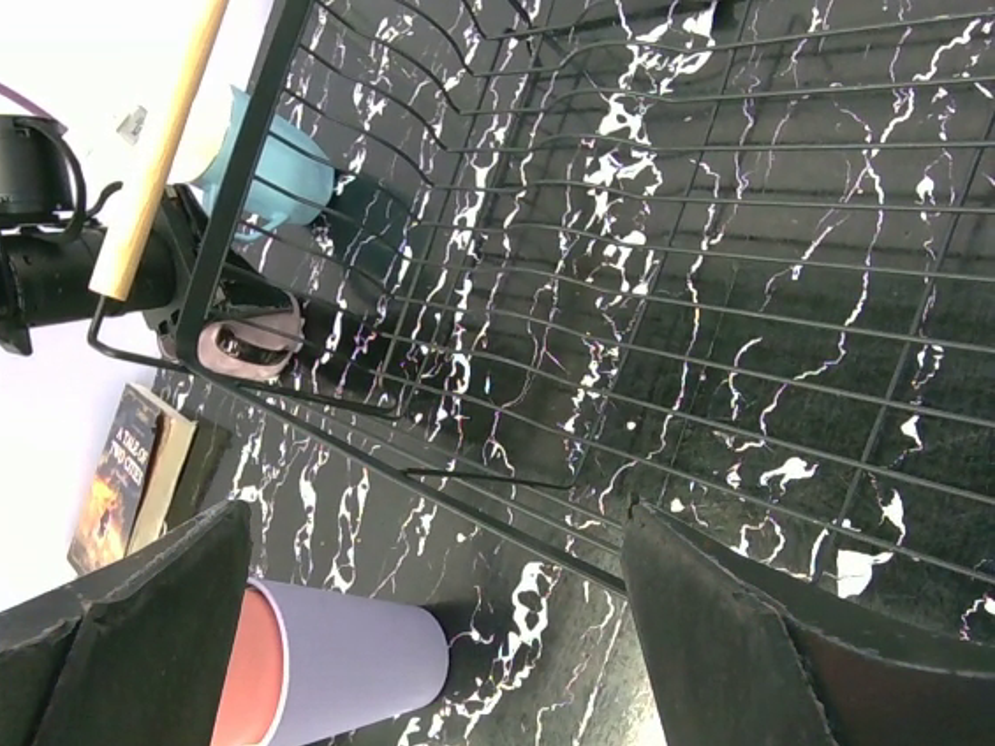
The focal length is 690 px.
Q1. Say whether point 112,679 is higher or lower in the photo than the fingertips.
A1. Point 112,679 is lower in the photo.

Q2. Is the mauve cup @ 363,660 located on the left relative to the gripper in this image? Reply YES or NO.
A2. YES

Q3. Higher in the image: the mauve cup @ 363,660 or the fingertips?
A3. In the image, the fingertips appear higher than the mauve cup @ 363,660.

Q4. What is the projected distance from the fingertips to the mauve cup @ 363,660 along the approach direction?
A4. 5.4 centimeters or so.

